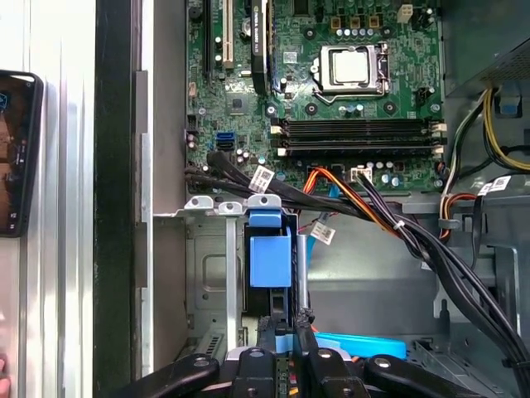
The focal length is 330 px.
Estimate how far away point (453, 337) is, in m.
0.302
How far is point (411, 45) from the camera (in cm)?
31.4
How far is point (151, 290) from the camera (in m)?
0.160
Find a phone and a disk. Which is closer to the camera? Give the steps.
Phone: pixel (16, 148), depth ≈ 32.4 cm
Disk: pixel (270, 257), depth ≈ 16.8 cm
Depths: 16.8 < 32.4
Closer: disk
